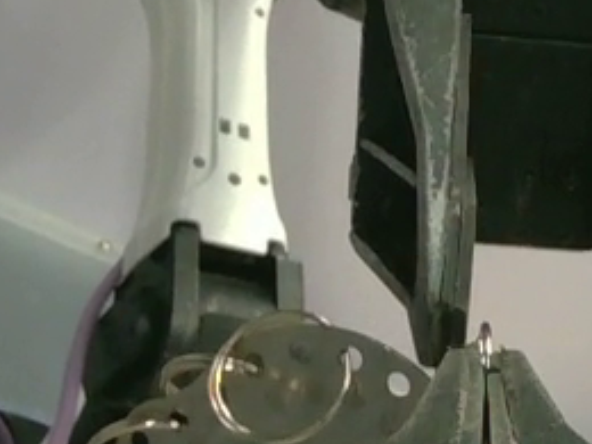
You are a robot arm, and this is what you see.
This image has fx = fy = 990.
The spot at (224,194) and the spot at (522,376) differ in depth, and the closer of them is the spot at (522,376).
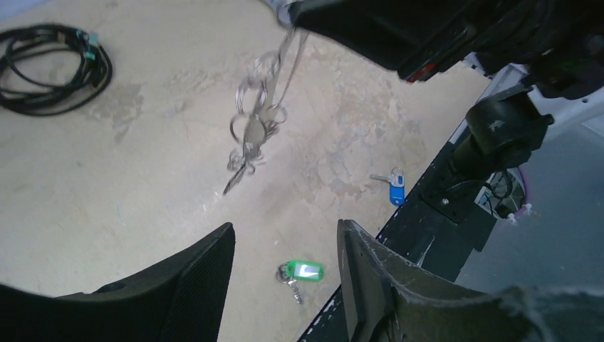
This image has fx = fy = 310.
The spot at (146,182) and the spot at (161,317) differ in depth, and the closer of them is the spot at (161,317).
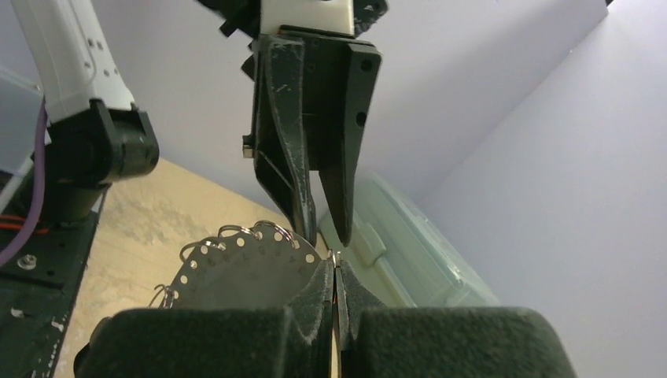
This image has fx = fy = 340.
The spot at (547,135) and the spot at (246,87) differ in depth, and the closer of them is the spot at (246,87).
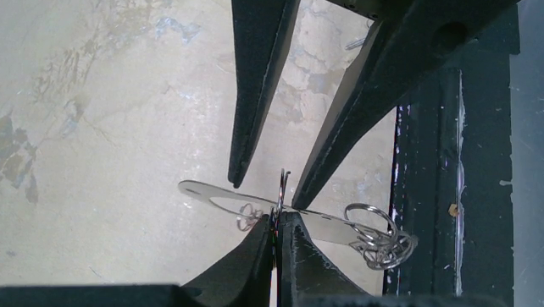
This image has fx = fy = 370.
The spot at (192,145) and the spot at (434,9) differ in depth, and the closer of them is the spot at (434,9).
